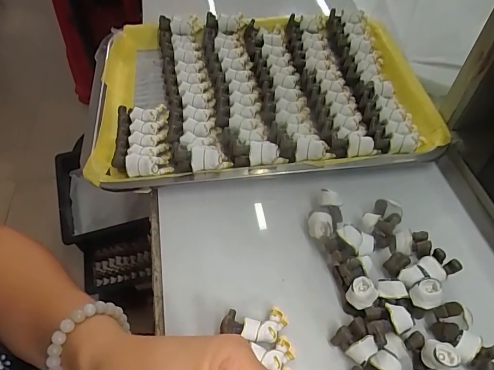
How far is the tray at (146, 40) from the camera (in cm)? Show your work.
Edge pixels: (80, 167), (451, 132)
Actual size ≈ 40.0 cm
Size in the image = √((451 - 80)² + (167 - 132)²) = 373 px
Focal length ≈ 370 px
Depth = focal length × actual size / size in the image = 370 × 40.0 / 373 = 39.7 cm
